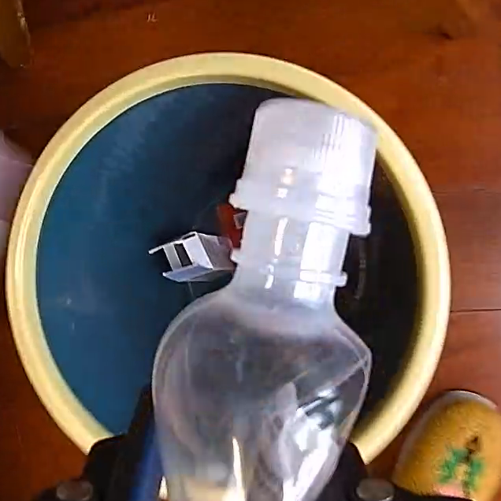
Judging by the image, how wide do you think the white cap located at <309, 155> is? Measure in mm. 29 mm
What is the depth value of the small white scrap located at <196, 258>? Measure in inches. 15.0 in
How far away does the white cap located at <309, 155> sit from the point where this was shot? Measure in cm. 10.0 cm
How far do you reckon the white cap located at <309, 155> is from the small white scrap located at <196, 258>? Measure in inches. 11.1 in
